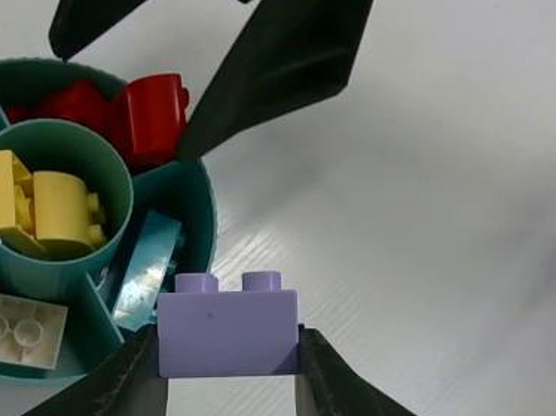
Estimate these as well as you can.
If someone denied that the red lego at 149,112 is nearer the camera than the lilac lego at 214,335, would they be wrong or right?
right

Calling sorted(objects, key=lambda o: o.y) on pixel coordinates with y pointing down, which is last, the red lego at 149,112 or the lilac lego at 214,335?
the lilac lego

